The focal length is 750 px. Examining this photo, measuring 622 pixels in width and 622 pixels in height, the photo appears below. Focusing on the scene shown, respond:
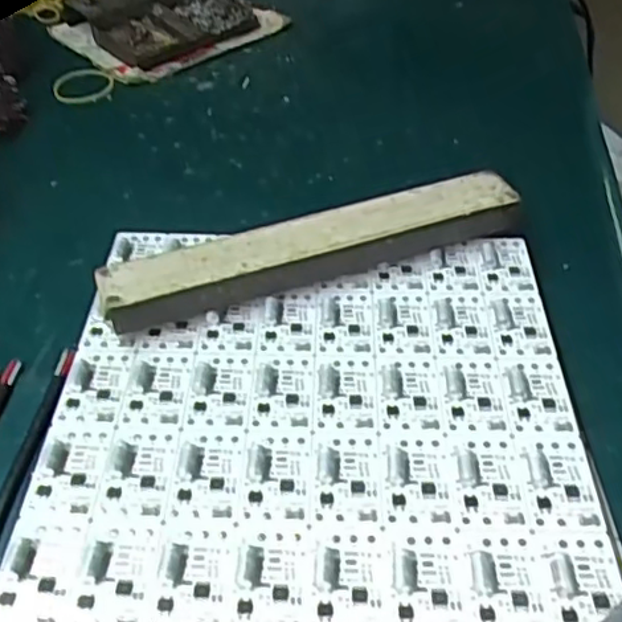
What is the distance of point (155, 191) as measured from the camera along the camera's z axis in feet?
1.431

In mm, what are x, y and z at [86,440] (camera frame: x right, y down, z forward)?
(-87, 50, 293)

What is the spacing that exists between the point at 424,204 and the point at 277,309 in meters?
0.088

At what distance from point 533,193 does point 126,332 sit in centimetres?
62.0

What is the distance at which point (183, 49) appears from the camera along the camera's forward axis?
1.807ft

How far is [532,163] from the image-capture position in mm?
804

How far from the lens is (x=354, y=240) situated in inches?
13.43

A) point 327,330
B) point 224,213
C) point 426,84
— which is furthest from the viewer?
point 426,84

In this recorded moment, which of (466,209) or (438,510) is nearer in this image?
(438,510)

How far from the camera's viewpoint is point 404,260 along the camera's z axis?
35.9 cm

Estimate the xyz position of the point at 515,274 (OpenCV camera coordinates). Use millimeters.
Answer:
(97, -17, 357)

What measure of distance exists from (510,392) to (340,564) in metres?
0.101

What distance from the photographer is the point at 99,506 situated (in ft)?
0.887

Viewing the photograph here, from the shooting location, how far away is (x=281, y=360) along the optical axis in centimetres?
32.1

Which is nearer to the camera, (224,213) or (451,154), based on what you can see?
(224,213)

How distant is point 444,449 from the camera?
0.944ft

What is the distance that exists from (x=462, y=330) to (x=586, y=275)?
9.3 centimetres

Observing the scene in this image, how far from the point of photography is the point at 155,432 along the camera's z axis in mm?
295

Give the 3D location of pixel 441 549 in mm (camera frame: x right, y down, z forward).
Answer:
(44, 81, 259)

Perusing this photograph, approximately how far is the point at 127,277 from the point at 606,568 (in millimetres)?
215

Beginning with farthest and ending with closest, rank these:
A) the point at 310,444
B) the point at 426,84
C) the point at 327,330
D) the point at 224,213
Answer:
the point at 426,84 → the point at 224,213 → the point at 327,330 → the point at 310,444

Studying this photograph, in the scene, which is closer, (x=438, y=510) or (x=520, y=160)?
(x=438, y=510)

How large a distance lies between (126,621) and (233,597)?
0.112 feet
